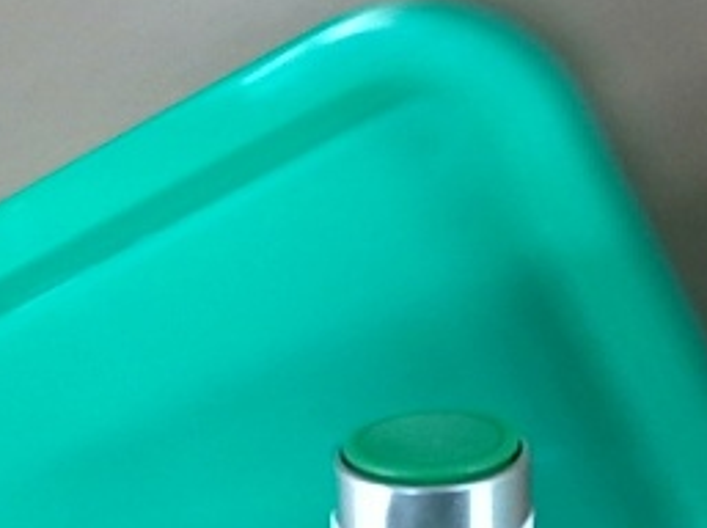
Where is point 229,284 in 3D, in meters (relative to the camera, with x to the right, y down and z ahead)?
(-0.029, 0.005, 0.263)

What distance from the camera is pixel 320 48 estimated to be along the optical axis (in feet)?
0.77

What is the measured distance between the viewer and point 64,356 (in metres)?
0.28

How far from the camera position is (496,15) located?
0.23m

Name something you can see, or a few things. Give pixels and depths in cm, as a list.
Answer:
- green tray [28,452]: 29.0 cm

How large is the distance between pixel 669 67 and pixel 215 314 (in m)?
0.12

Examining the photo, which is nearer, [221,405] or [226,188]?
[226,188]

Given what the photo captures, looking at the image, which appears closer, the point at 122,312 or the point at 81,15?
the point at 81,15

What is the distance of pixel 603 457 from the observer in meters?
0.26

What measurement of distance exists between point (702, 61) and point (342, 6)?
0.08 metres

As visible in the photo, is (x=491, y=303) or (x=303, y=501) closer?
(x=491, y=303)

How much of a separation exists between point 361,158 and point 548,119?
4.6 centimetres

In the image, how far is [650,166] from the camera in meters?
0.24

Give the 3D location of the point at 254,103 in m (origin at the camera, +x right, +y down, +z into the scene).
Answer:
(-0.021, -0.035, 0.239)

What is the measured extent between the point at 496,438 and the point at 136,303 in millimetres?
140

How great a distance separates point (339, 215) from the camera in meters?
0.25

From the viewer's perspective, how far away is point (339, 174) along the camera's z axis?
9.80 inches

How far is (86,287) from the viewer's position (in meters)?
0.27
